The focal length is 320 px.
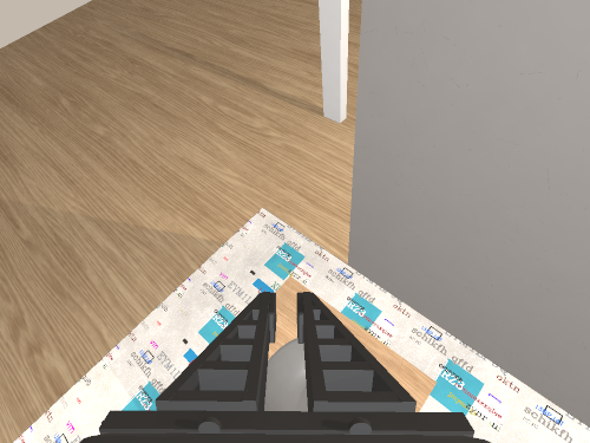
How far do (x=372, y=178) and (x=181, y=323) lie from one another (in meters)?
0.594

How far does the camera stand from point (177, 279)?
1.462 meters

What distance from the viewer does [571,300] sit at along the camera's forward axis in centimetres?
68.4

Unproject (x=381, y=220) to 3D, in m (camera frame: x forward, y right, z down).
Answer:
(0.956, 0.253, 0.001)

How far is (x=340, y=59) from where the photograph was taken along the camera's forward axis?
164.3 centimetres

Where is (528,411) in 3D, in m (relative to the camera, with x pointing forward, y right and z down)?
(0.387, 0.284, 0.234)

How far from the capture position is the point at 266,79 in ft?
7.592

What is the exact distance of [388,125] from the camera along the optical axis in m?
0.703

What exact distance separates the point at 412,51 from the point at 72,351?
1.624 metres

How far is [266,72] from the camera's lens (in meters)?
2.366

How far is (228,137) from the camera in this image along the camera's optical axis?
200.4 cm

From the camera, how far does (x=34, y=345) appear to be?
1.347 meters

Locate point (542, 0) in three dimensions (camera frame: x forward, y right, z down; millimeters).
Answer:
(417, 297, -264)

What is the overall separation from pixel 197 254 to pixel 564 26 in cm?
143.1

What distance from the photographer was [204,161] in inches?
75.05
